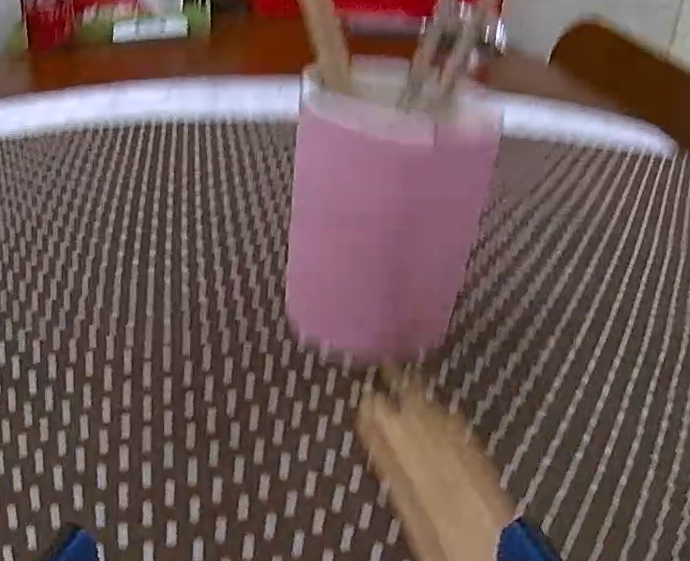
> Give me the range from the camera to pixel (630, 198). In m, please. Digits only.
0.452
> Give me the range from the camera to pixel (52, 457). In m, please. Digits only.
0.190
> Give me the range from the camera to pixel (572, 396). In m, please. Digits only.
0.254
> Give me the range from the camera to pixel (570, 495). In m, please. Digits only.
0.209
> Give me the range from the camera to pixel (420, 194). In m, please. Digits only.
0.206
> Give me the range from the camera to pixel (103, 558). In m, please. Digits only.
0.163
